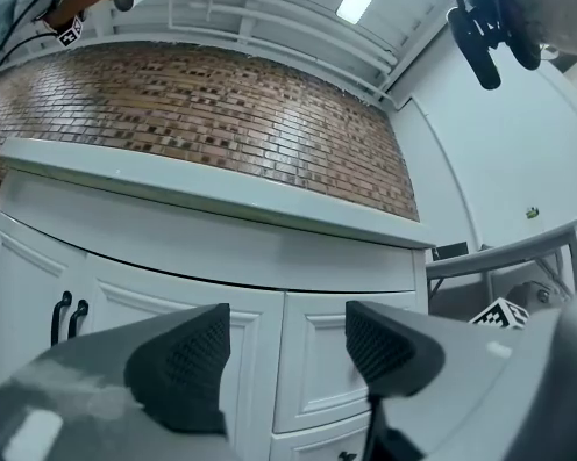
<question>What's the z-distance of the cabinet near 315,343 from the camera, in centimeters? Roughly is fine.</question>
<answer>Roughly 24 centimeters</answer>
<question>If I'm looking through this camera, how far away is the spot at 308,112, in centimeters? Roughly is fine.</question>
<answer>Roughly 109 centimeters</answer>
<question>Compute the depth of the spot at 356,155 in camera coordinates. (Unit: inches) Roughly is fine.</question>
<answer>Roughly 44 inches</answer>
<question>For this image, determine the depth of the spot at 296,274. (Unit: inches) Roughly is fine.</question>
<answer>Roughly 10 inches</answer>
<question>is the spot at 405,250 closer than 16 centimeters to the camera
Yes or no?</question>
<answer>No</answer>
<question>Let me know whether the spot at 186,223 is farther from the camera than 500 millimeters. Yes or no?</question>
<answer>No</answer>
